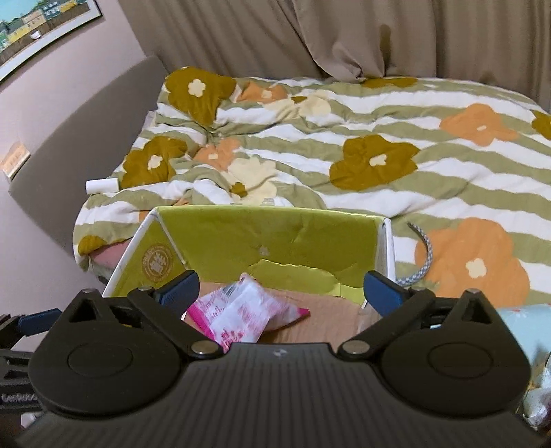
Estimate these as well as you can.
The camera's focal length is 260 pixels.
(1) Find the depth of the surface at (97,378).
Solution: About 3.8 cm.
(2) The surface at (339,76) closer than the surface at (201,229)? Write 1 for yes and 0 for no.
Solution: 0
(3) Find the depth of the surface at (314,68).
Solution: I'd estimate 109.0 cm.
